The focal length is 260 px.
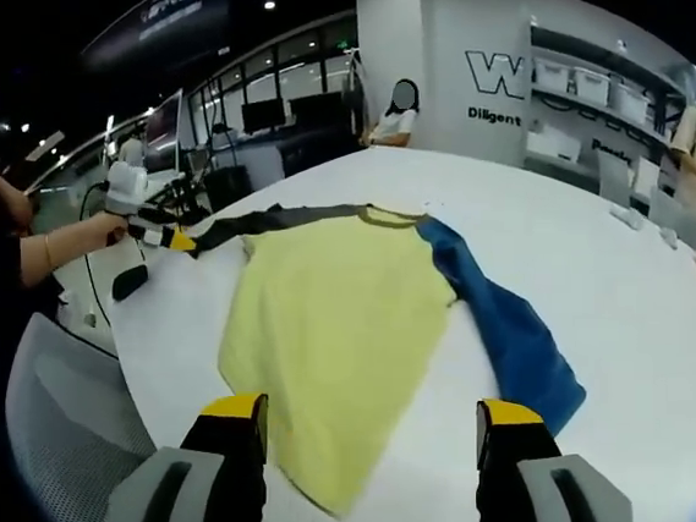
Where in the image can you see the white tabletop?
(647,344)

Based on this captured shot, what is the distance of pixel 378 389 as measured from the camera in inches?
8.00

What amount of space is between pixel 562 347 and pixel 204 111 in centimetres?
676.2

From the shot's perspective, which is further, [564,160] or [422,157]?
[564,160]

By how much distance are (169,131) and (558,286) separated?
924 millimetres

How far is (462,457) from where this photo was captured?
140 mm

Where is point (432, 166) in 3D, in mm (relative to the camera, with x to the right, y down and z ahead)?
(271, -314, 778)

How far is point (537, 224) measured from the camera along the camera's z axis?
0.43 metres

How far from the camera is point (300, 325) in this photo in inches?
10.85

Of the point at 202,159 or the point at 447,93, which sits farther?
the point at 202,159

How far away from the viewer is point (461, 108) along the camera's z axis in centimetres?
206.9

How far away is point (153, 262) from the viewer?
46.1cm

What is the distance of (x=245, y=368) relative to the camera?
0.23m

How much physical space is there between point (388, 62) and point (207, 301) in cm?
261.5

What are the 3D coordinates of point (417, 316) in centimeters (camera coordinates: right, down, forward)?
(7.4, 5.9, 26.5)

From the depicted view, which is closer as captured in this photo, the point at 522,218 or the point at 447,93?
the point at 522,218

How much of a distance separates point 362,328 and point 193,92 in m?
6.93

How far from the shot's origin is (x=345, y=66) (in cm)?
282.8
